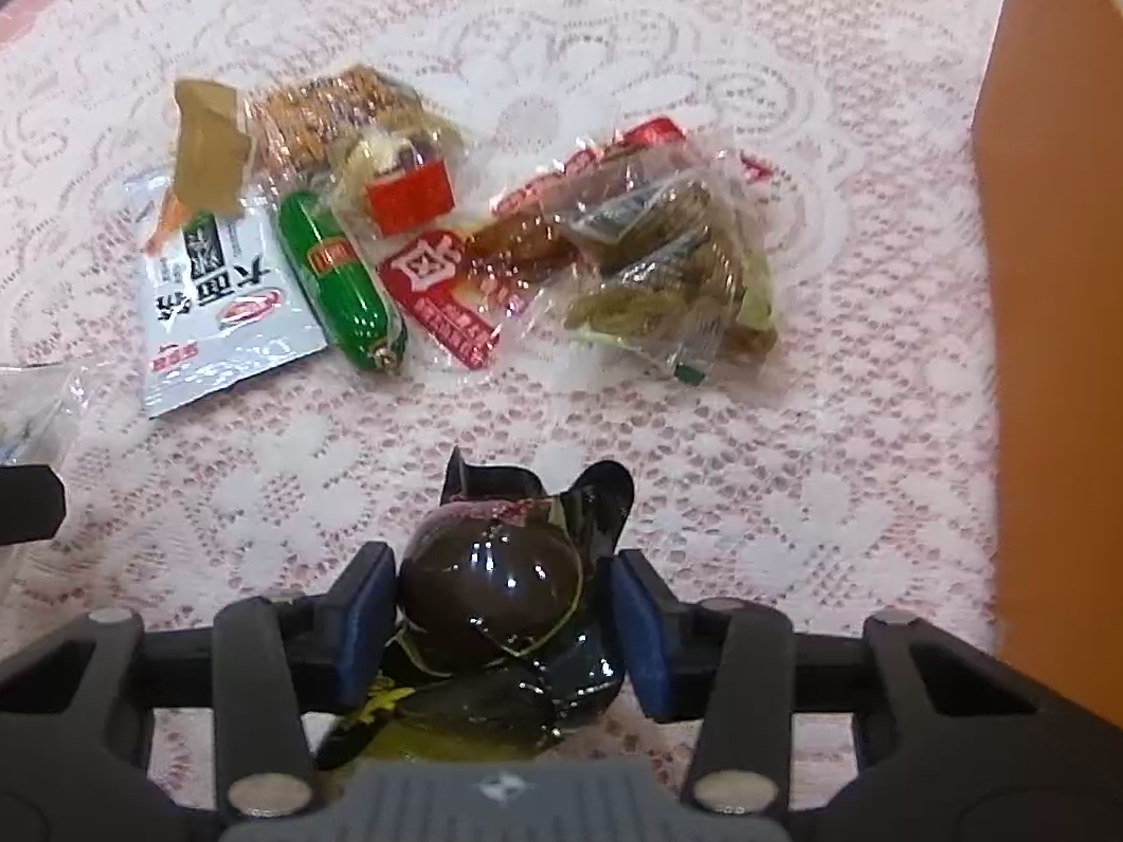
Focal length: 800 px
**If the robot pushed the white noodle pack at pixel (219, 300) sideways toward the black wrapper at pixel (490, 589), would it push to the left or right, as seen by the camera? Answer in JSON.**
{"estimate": "right"}

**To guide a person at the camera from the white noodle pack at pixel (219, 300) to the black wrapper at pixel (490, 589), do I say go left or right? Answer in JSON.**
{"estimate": "right"}

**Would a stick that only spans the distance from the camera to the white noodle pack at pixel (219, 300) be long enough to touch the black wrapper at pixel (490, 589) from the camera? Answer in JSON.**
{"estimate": "yes"}

